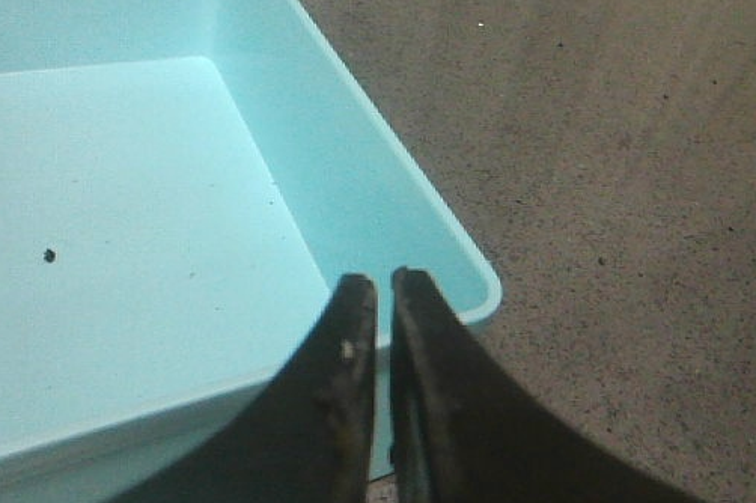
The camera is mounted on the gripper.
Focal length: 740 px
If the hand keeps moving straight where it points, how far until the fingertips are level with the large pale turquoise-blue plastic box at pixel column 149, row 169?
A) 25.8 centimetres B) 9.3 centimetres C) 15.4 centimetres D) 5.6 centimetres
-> A
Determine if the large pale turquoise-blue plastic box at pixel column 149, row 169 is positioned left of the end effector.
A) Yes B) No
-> A
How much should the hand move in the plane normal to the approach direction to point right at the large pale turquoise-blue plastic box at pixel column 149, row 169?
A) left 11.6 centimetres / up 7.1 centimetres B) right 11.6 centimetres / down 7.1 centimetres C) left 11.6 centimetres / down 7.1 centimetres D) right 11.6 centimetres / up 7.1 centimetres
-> C
